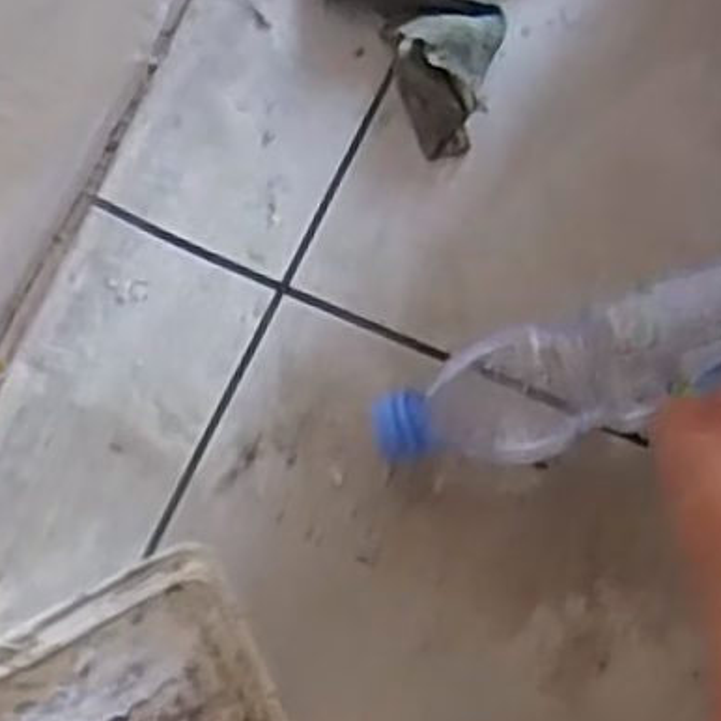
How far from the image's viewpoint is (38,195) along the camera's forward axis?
0.644 meters

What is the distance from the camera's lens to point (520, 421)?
2.041 feet

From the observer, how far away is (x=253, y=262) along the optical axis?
2.193ft

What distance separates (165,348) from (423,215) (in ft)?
0.509

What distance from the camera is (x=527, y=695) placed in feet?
2.044

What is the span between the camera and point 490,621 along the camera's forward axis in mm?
630

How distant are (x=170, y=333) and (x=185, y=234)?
5.4 centimetres

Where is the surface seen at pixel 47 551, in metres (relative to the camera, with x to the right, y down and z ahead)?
(-0.157, 0.094, 0.653)

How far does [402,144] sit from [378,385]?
133 mm

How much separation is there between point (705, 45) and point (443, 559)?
310 mm

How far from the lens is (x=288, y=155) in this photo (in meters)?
0.674

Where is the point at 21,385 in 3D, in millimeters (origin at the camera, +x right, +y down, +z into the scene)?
(-177, 11, 664)

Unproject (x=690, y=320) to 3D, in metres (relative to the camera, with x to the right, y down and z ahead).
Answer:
(0.159, -0.019, 0.579)

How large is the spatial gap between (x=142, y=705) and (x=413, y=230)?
270 millimetres

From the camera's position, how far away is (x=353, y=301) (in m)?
0.658

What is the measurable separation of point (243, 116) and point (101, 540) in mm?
237

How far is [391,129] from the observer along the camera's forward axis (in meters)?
0.665

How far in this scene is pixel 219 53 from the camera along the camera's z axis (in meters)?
0.683
